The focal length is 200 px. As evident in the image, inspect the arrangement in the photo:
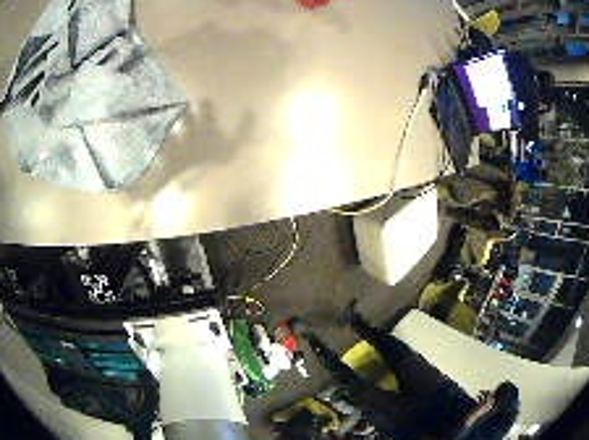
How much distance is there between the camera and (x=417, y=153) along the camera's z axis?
0.427m

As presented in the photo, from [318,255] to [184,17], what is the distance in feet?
4.137

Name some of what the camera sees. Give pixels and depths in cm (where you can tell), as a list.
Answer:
- white box (396, 234): 104.5 cm
- crumpled light blue-grey cloth (85, 72)
- pale table (284, 129): 27.0 cm
- lit purple monitor (488, 90)

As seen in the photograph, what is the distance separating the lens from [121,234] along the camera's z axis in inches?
8.45

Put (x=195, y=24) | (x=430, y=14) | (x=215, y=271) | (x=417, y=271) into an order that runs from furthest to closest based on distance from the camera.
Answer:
(x=417, y=271)
(x=215, y=271)
(x=430, y=14)
(x=195, y=24)

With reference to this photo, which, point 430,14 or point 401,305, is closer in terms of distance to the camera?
point 430,14

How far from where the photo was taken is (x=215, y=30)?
18.0 centimetres

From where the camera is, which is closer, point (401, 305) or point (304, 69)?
point (304, 69)

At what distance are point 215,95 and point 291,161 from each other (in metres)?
0.145

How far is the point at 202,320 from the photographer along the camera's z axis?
0.774 ft

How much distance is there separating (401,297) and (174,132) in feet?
7.893

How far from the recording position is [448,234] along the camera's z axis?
7.320ft

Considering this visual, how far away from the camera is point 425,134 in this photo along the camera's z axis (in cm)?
43.0

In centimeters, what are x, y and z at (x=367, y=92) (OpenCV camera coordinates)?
(14.6, -24.0, 31.6)

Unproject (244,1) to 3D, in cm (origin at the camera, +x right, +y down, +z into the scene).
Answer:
(-8.2, -32.6, 17.5)

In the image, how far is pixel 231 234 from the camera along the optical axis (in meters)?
0.991

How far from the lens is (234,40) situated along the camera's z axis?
0.197 m

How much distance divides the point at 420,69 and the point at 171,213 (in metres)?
0.660
